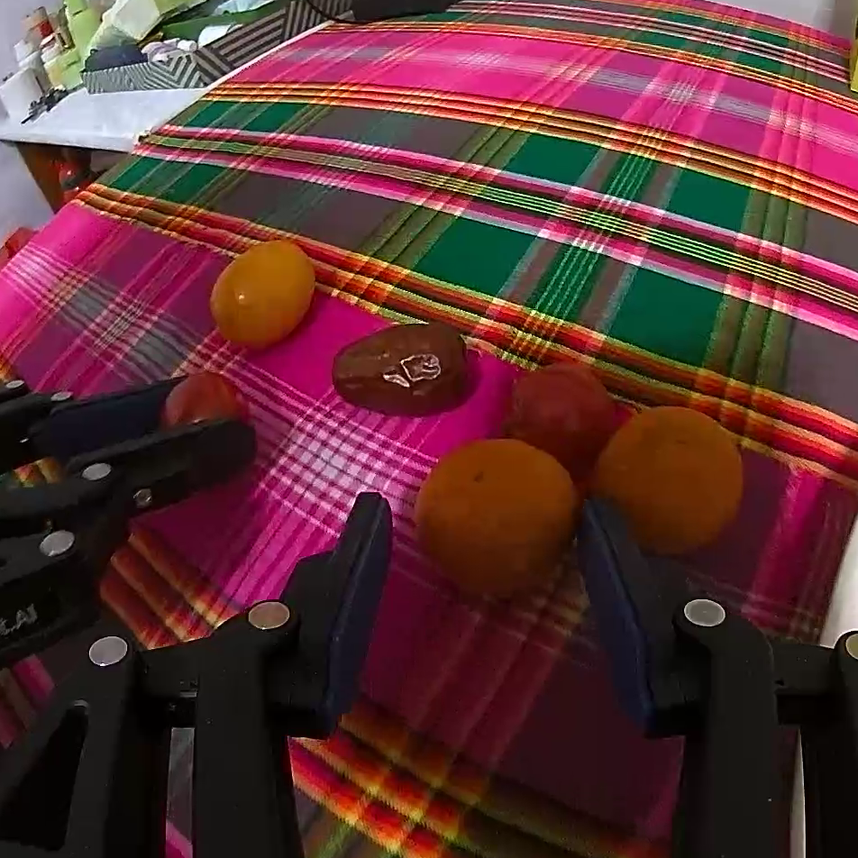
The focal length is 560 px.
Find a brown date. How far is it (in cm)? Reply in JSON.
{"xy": [403, 368], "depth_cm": 15.0}
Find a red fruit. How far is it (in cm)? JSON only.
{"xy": [561, 408], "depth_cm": 13.6}
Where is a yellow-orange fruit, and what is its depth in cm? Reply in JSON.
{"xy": [263, 291], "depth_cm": 17.1}
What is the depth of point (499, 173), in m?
0.240
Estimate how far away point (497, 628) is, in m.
0.123
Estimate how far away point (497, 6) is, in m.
0.432
